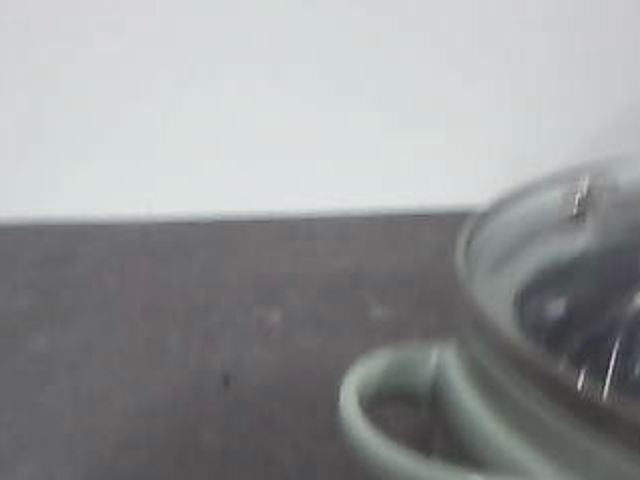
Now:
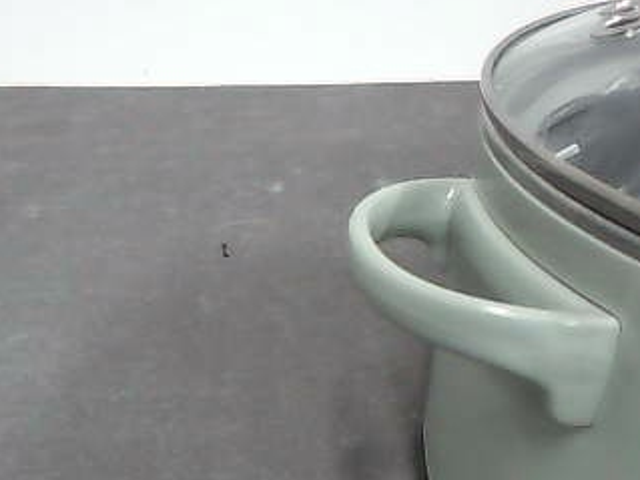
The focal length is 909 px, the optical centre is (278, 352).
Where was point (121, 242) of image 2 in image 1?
[126, 374]
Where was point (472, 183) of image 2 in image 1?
[453, 346]
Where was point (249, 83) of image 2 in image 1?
[248, 214]
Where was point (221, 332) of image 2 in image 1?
[222, 465]
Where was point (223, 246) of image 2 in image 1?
[224, 376]
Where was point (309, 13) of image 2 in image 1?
[304, 150]
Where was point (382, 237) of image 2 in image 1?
[369, 405]
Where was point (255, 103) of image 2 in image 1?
[254, 233]
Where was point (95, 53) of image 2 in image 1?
[101, 188]
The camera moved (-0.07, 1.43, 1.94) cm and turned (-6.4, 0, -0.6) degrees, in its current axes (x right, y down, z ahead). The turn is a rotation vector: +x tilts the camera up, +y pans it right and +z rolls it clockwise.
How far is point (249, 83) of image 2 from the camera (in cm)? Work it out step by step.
Same point in image 1: (248, 214)
Lens distortion: small
With the camera's turn undone = (248, 214) rotated by (6.4, 0, 0.6) degrees = (249, 108)
Shift in y = 108 − 83 = 25 px
Pixels from centre = 108 − 352 = -244 px
Depth = (focal length × move down − pixels from centre × move ahead) / shift = (909 × 1.43 − (-244) × 1.94) / 25 = (1299.87 − (-473.36)) / 25 = 1773.23 / 25 = 70.9 cm
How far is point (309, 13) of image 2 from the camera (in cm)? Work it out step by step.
Same point in image 1: (304, 150)
Lens distortion: small
With the camera's turn undone = (304, 150) rotated by (6.4, 0, 0.6) degrees = (308, 41)
Shift in y = 41 − 13 = 28 px
Pixels from centre = 41 − 352 = -311 px
Depth = (focal length × move down − pixels from centre × move ahead) / shift = (909 × 1.43 − (-311) × 1.94) / 28 = (1299.87 − (-603.34)) / 28 = 1903.21 / 28 = 68.0 cm
